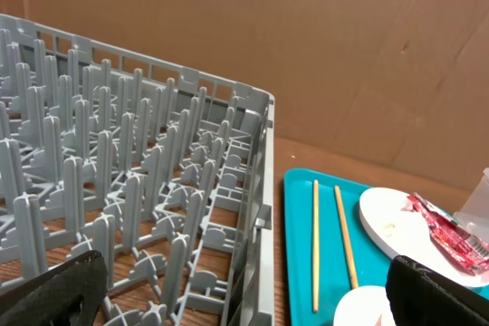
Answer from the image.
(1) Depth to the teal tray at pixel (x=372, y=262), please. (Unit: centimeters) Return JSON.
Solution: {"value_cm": 35.9}
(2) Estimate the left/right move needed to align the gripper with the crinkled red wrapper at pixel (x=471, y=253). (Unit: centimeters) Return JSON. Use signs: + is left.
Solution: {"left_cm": -30.7}
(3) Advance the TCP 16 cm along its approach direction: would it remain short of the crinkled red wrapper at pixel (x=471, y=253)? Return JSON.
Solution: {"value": true}
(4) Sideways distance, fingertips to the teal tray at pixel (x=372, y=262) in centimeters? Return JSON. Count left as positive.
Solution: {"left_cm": -15.3}
